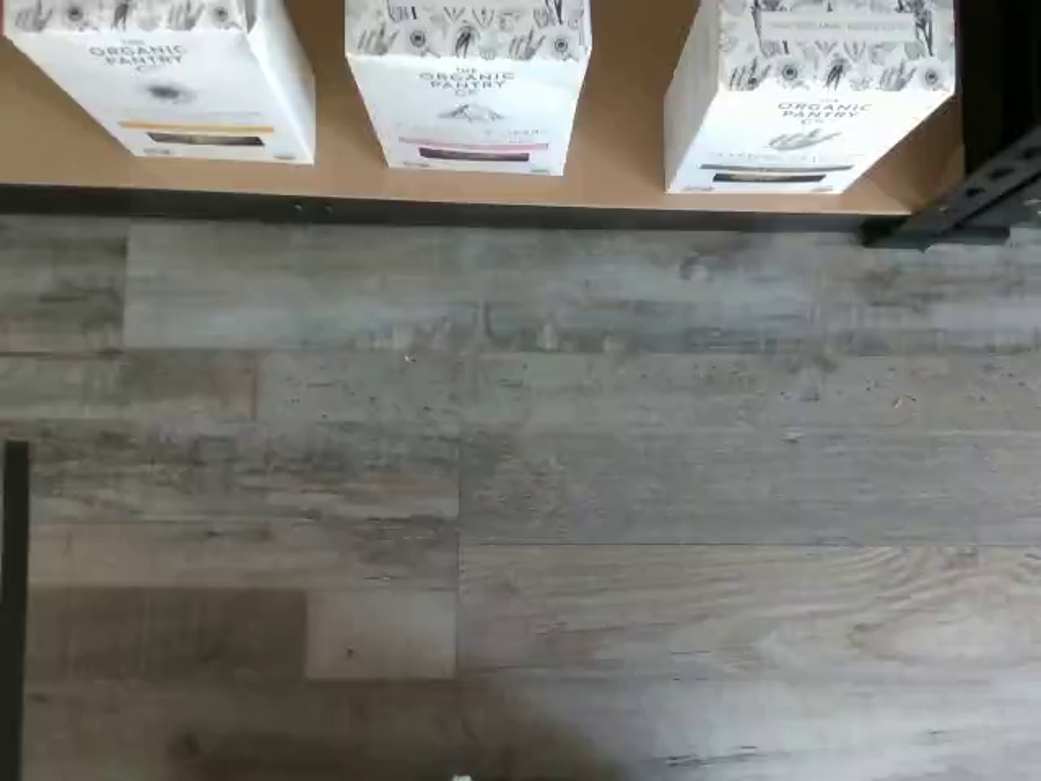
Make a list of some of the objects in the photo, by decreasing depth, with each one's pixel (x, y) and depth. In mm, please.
shelf with black frame: [54, 158], 662 mm
shelf with black frame: [999, 191], 622 mm
white patterned box: [168, 78], 539 mm
white patterned box: [495, 85], 520 mm
white patterned box: [763, 95], 500 mm

